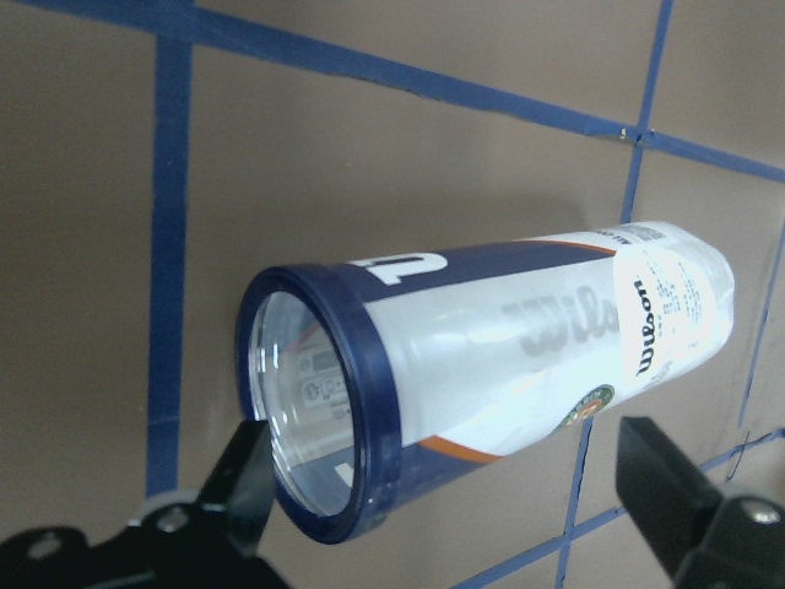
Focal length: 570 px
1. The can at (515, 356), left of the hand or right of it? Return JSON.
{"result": "right"}
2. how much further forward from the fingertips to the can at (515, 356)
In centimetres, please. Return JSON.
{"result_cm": 1.1}
